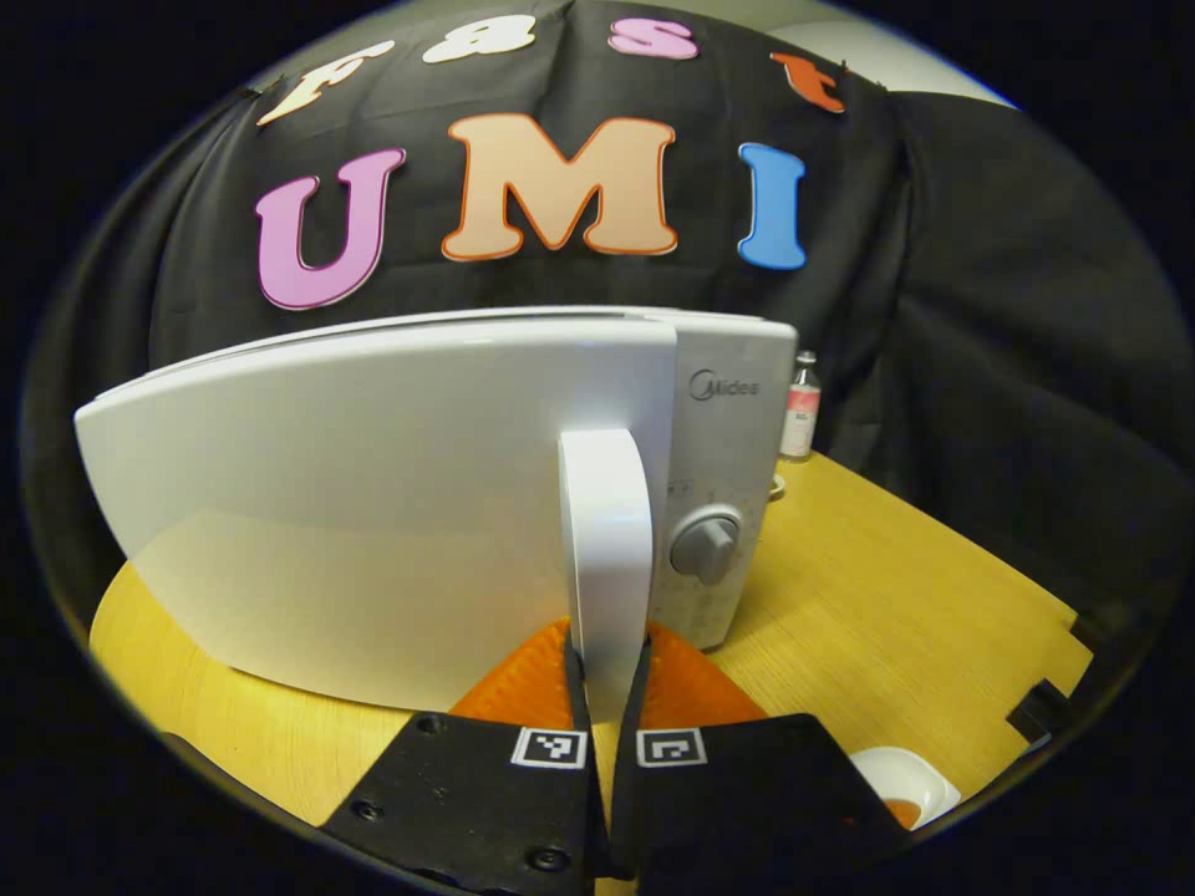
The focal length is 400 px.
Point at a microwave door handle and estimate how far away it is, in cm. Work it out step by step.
Pixel: (606, 548)
Opposite edges: (572, 576), (652, 571)
Size in pixels = √((652 - 572)² + (576 - 571)²) = 80 px
Real size ≈ 2.0 cm
Depth = focal length · real size / size in pixels = 400 · 2.0 / 80 = 10.0 cm
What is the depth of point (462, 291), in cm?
48.4
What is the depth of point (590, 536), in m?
0.10
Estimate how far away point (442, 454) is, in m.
0.11
